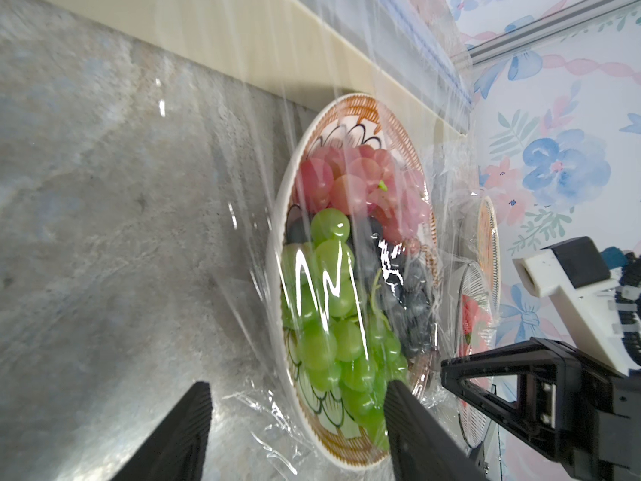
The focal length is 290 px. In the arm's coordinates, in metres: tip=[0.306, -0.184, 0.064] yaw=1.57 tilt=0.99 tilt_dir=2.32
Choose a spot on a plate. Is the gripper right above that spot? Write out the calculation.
Plate: at (356, 120)
Spot straight below the gripper: (215, 359)
Offset right in the image ~ 0.069 m
Offset up in the image ~ 0.120 m
Image right, in the arm's axes = (cos(yaw), sin(yaw)) = (cos(1.57), sin(1.57)) = (0.001, 1.000)
Image up, in the arm's axes = (-sin(yaw), cos(yaw)) = (-1.000, 0.001)
Move = offset right * image right + offset up * image up = 0.069 * (0.001, 1.000) + 0.120 * (-1.000, 0.001) = (-0.120, 0.069) m
Goal = tip + move = (0.306, -0.184) + (-0.120, 0.069) = (0.186, -0.115) m
Length of the move = sqrt((-0.120)**2 + 0.069**2) = 0.138 m
Lined up (within 0.02 m)? 0.138 >= 0.02, so no
